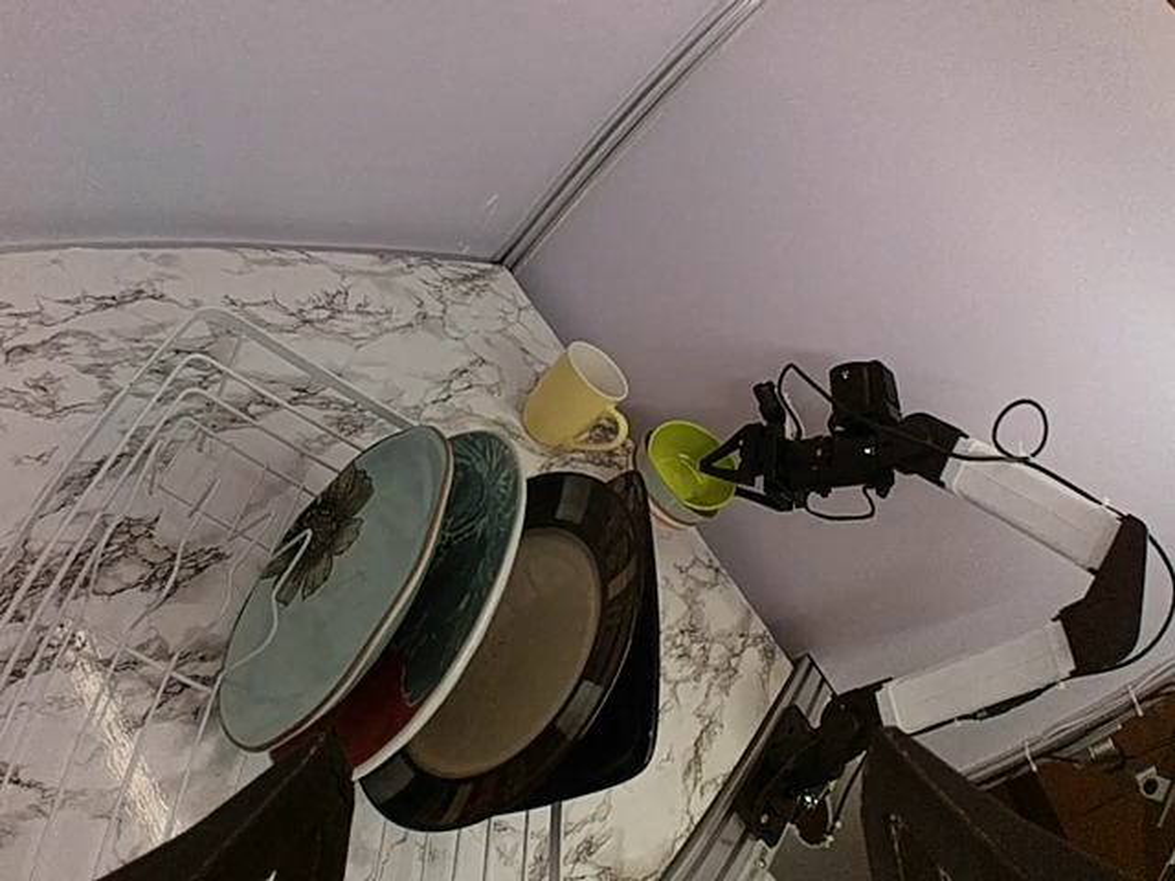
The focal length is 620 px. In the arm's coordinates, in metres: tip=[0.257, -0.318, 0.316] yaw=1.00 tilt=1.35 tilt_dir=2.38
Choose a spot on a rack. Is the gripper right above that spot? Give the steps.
Rack: pixel (133, 564)
Spot straight below the gripper: (247, 875)
Gap right in the image ~ -0.129 m
Gap up in the image ~ 0.154 m
Image right, in the arm's axes = (cos(yaw), sin(yaw)) = (cos(1.00), sin(1.00)) = (0.540, 0.841)
Image up, in the arm's axes = (-sin(yaw), cos(yaw)) = (-0.841, 0.540)
Move = gap right * image right + gap up * image up = -0.129 * (0.540, 0.841) + 0.154 * (-0.841, 0.540) = (-0.199, -0.025) m
Goal = tip + move = (0.257, -0.318) + (-0.199, -0.025) = (0.058, -0.343) m
Length of the move = sqrt((-0.199)**2 + (-0.025)**2) = 0.201 m
Lined up (within 0.02 m)? 0.201 >= 0.02, so no
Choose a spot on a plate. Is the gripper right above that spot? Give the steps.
Plate: pixel (320, 615)
Spot straight below the gripper: (247, 875)
Gap right in the image ~ -0.019 m (measured in the arm's xy plane; from this camera angle, the point appears right of the landing spot)
Gap up in the image ~ 0.114 m
Image right, in the arm's axes = (cos(yaw), sin(yaw)) = (cos(1.00), sin(1.00)) = (0.540, 0.841)
Image up, in the arm's axes = (-sin(yaw), cos(yaw)) = (-0.841, 0.540)
Move = gap right * image right + gap up * image up = -0.019 * (0.540, 0.841) + 0.114 * (-0.841, 0.540) = (-0.106, 0.046) m
Goal = tip + move = (0.257, -0.318) + (-0.106, 0.046) = (0.151, -0.272) m
Length of the move = sqrt((-0.106)**2 + 0.046**2) = 0.116 m
Lined up (within 0.02 m)? 0.116 >= 0.02, so no
